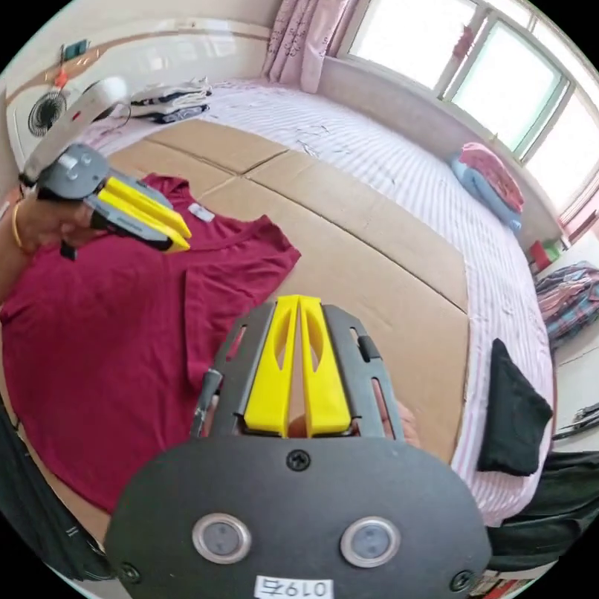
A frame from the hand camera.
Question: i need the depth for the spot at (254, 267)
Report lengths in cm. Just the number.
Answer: 45.8

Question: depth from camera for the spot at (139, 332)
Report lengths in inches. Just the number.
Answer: 13.1

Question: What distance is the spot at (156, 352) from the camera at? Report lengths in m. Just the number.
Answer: 0.327

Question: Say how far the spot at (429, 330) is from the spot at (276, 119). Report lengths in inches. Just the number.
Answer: 60.3

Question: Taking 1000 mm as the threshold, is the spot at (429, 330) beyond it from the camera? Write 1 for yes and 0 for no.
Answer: 0

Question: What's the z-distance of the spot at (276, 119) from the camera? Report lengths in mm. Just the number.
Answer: 1101

